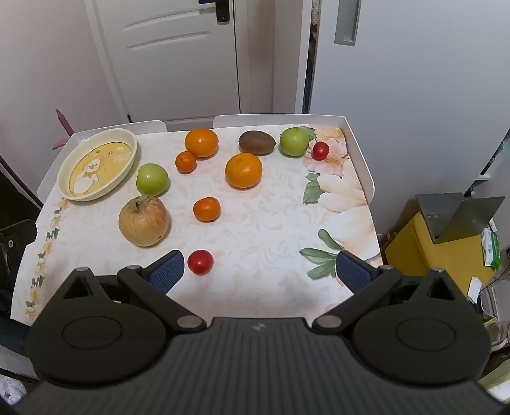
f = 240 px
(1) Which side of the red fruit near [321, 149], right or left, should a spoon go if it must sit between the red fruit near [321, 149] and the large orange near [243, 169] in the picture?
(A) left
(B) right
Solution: (A) left
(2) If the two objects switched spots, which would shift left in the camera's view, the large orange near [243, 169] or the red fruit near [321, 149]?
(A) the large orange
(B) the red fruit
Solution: (B) the red fruit
